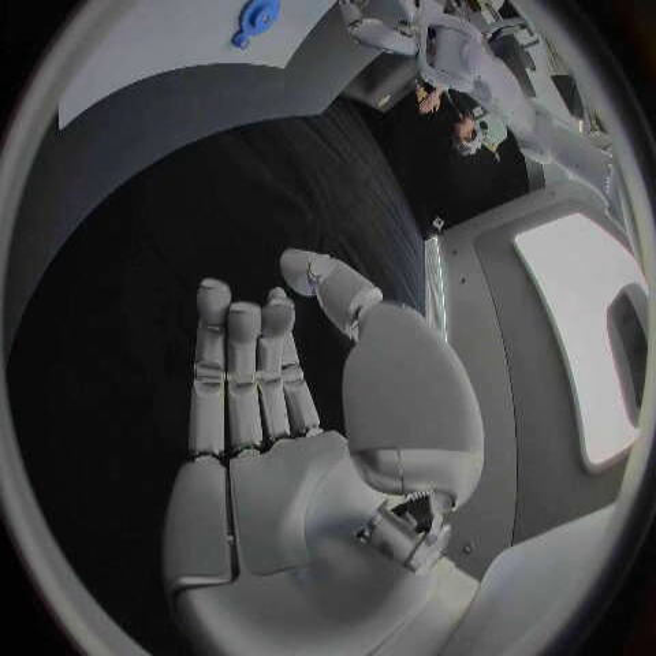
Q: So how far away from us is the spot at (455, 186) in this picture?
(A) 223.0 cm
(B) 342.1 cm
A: A
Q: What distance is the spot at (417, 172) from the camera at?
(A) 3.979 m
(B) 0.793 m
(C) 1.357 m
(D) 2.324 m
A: D
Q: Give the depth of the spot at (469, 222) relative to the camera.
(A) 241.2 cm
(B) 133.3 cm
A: A
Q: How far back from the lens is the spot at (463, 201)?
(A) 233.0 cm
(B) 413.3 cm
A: A
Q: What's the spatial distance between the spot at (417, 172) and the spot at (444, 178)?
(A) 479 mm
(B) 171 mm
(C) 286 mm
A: A
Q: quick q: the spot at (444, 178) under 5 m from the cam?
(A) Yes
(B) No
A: A
